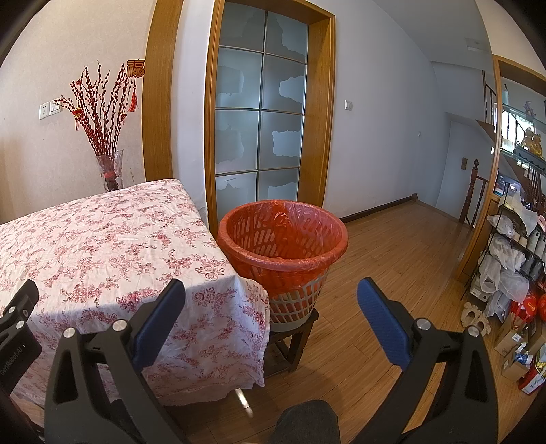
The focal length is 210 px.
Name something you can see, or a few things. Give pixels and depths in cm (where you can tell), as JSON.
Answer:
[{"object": "glass door", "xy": [259, 137]}, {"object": "cluttered rack", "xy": [512, 260]}, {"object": "red bag", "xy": [283, 236], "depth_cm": 61.4}]

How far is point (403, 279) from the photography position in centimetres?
139.8

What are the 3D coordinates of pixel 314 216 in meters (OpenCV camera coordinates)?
(0.116, -0.017, 0.555)

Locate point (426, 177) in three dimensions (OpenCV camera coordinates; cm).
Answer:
(316.9, -93.0, 337.0)

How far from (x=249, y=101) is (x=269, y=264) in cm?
150.8

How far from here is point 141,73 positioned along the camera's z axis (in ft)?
1.411

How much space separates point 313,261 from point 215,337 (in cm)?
22.2

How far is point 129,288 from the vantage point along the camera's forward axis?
236 mm

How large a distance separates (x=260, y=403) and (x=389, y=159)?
2775mm

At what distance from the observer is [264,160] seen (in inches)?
68.77

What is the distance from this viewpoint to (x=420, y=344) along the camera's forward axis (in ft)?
0.175

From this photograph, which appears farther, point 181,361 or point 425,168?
point 425,168

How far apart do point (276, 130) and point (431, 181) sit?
4117 mm

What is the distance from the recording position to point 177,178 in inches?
44.55

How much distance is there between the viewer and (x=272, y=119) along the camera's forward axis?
161.4cm

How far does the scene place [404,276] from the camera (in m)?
1.430

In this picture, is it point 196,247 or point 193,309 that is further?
point 196,247

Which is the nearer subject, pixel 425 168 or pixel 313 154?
pixel 313 154
